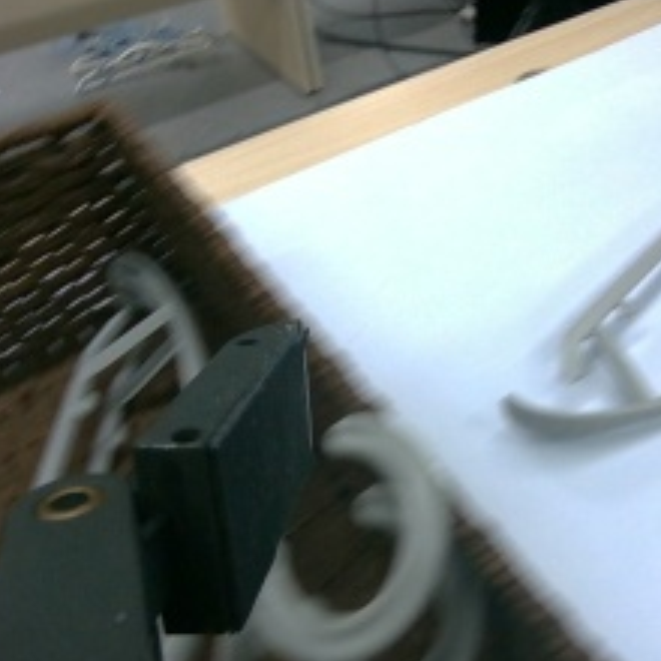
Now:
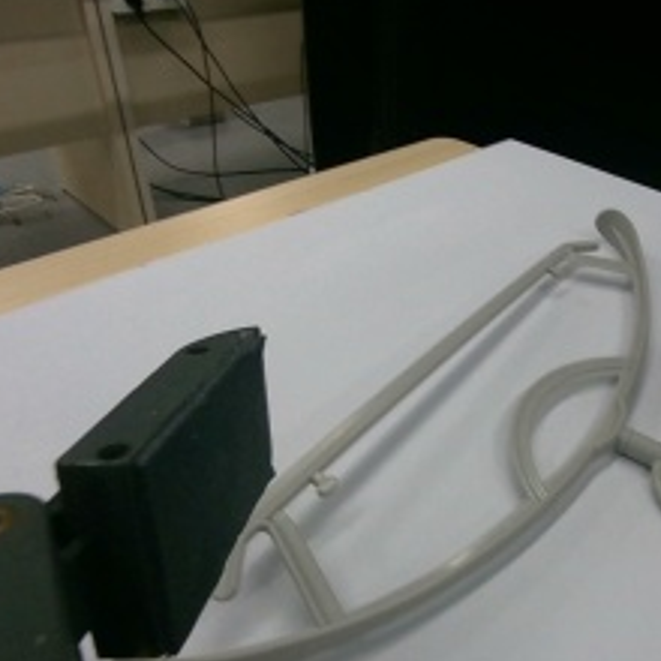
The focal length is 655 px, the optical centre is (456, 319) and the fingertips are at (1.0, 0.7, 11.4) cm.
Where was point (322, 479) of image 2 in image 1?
[624, 304]
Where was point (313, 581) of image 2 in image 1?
[632, 373]
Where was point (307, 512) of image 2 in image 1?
[616, 326]
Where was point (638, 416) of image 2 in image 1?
out of view
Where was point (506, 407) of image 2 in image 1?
out of view
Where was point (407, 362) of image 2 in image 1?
out of view
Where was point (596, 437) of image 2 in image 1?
out of view
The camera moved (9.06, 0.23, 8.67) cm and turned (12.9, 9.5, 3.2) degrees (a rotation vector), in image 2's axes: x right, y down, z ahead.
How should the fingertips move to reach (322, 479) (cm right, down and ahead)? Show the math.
Match in image 1: (624, 304)
Lens distortion: small
Corrected for the turn = (624, 304) rotated by (-12.9, -9.5, -3.2) degrees = (517, 446)
Disparity in x = 517 - 322 = 195 px
Pixels from centre = 517 - 456 = 61 px
Depth = (focal length * move right - pixels from centre * move ahead) / disparity = (655 * 9.06 - 61 * 8.67) / 195 = (5934.3 - 528.87) / 195 = 5405.43 / 195 = 27.7 cm
Right of the camera = (x - centre x) * depth / focal length = (322 - 456) * 27.7 / 655 = -5.7 cm
Down from the camera = (y - centre y) * depth / focal length = (479 - 319) * 27.7 / 655 = 6.8 cm
Offset = (right, down, depth) - fingertips = (-5.7, 6.8, 27.7) - (1.0, 0.7, 11.4) = (-6.7, 6.1, 16.3) cm
Would the fingertips close on that exact spot? no
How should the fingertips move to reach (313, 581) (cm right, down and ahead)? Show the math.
Match in image 1: (632, 373)
Lens distortion: small
Corrected for the turn = (632, 373) rotated by (-12.9, -9.5, -3.2) degrees = (531, 516)
Disparity in x = 531 - 313 = 218 px
Pixels from centre = 531 - 456 = 75 px
Depth = (focal length * move right - pixels from centre * move ahead) / disparity = (655 * 9.06 - 75 * 8.67) / 218 = (5934.3 - 650.25) / 218 = 5284.05 / 218 = 24.2 cm
Right of the camera = (x - centre x) * depth / focal length = (313 - 456) * 24.2 / 655 = -5.3 cm
Down from the camera = (y - centre y) * depth / focal length = (581 - 319) * 24.2 / 655 = 9.7 cm
Offset = (right, down, depth) - fingertips = (-5.3, 9.7, 24.2) - (1.0, 0.7, 11.4) = (-6.3, 9.0, 12.8) cm
Would the fingertips close on that exact spot? no
